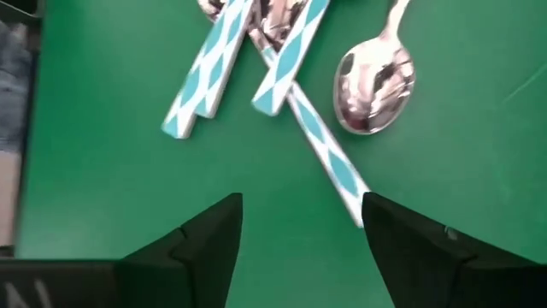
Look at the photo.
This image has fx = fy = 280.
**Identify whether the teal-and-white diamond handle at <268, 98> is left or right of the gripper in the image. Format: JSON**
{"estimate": "left"}

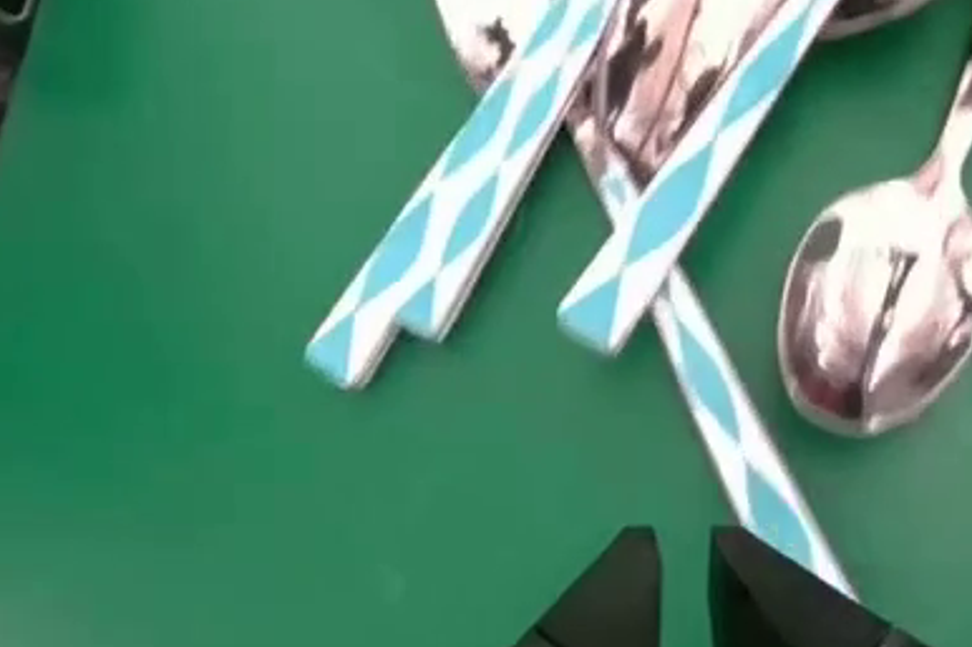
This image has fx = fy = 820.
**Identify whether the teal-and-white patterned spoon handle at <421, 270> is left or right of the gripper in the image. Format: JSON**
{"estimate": "left"}

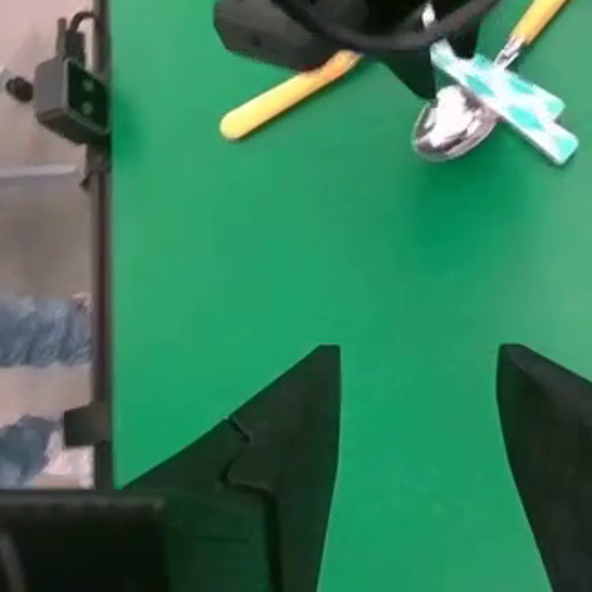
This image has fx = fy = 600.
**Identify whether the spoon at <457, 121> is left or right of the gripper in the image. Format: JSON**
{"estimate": "right"}

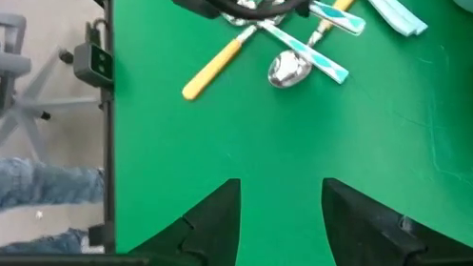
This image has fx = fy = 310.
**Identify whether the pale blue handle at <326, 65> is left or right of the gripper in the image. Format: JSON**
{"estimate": "right"}

